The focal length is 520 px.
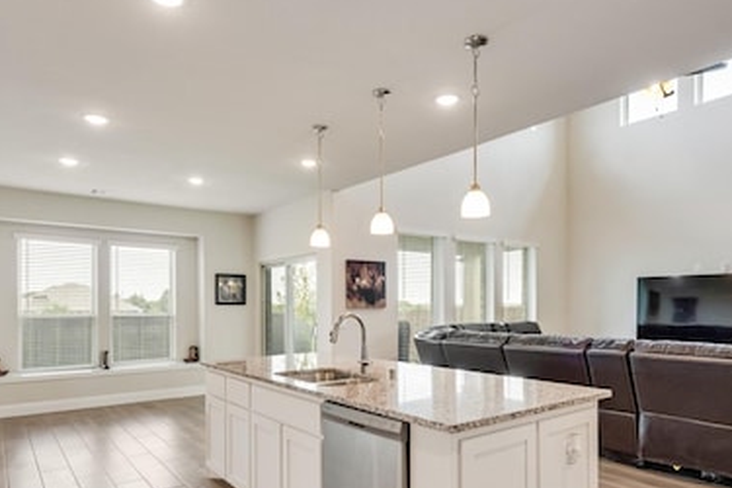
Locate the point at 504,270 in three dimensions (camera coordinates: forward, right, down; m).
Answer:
(8.09, 2.17, 0.45)

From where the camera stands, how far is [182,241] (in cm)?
740

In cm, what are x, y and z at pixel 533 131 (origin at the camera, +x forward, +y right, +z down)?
(881, 277, -179)

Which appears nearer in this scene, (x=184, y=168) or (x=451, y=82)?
(x=451, y=82)

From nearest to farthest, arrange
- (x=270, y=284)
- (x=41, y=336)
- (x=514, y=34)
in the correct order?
(x=514, y=34) < (x=41, y=336) < (x=270, y=284)

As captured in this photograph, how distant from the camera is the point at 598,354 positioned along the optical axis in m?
3.84

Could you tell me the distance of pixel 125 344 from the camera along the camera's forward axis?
6746 mm

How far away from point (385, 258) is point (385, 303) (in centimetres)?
56

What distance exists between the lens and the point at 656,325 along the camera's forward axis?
24.4ft

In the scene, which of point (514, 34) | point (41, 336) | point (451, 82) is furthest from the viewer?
point (41, 336)

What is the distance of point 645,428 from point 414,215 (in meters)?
4.00

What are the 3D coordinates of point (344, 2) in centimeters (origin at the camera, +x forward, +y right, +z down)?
(247, -10, -106)

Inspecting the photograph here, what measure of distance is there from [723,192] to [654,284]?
4.91 feet

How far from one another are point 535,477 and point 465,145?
10.2ft

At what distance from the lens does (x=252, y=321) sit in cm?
760

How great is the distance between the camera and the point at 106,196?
6.51 meters

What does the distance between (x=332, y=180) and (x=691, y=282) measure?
5206 mm

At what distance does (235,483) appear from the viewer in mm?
3238

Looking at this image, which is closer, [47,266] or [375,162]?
[375,162]

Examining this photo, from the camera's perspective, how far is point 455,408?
6.47ft

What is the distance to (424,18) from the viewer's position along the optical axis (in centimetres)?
260

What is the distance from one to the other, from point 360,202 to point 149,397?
12.3 feet

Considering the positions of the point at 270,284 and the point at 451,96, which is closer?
the point at 451,96
